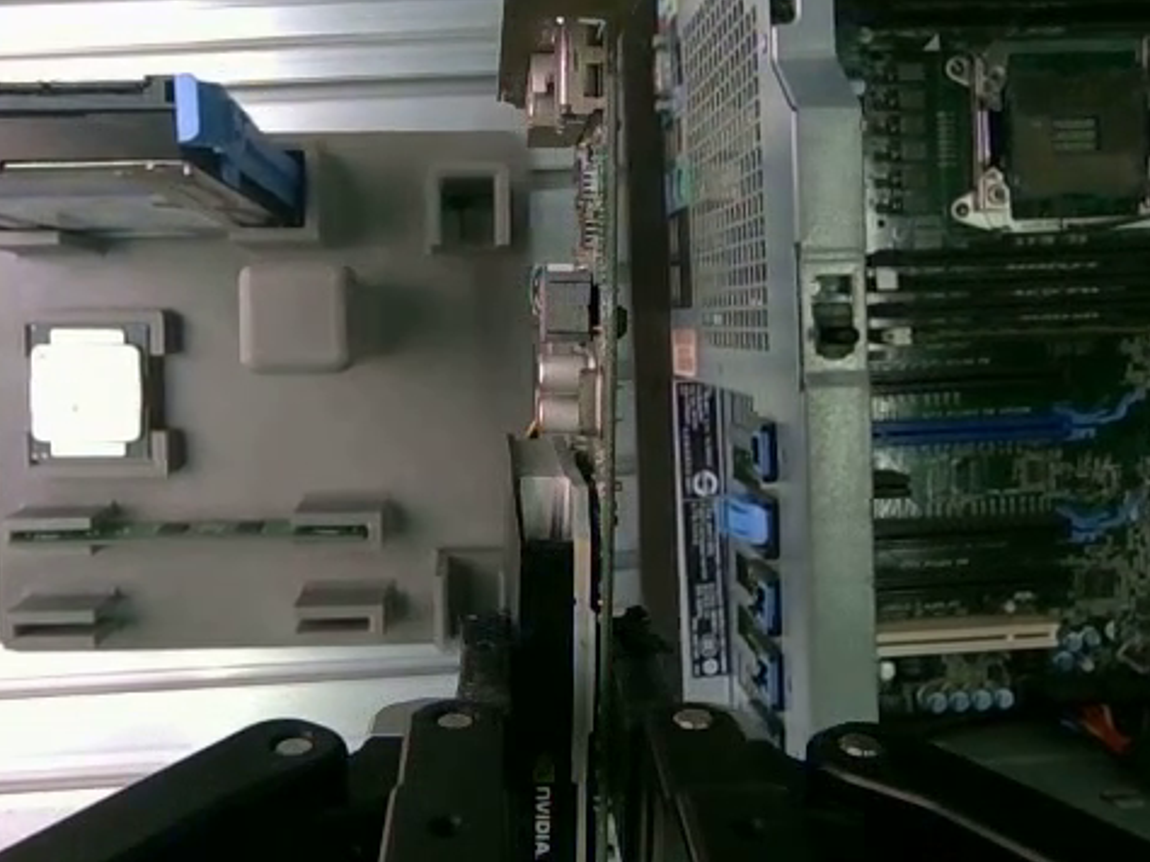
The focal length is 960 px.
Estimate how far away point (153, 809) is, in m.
0.087
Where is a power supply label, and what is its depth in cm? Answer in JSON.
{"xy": [700, 463], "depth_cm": 37.9}
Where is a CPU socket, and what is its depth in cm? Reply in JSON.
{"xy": [1073, 115], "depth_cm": 37.7}
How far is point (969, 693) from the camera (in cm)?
38.0
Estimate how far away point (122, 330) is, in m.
0.370
